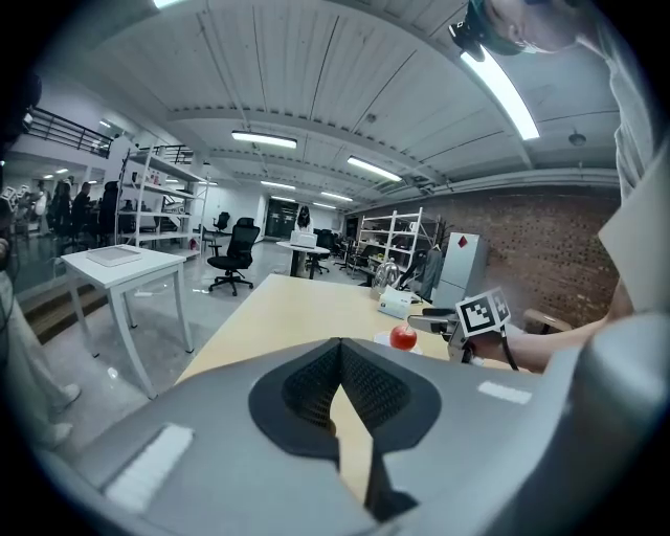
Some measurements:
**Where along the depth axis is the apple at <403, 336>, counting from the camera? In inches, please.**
Approximately 15.8 inches.

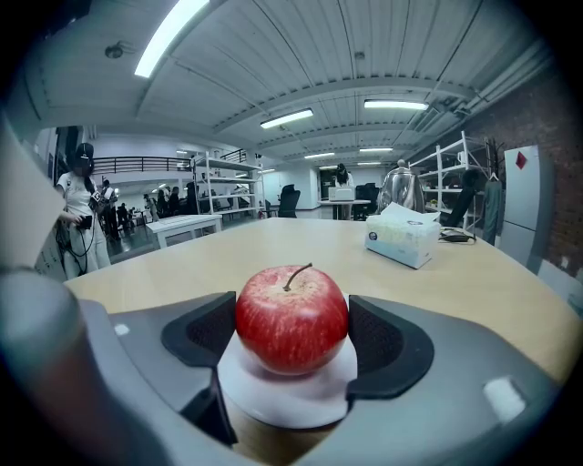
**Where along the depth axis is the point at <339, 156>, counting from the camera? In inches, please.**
Approximately 188.0 inches.

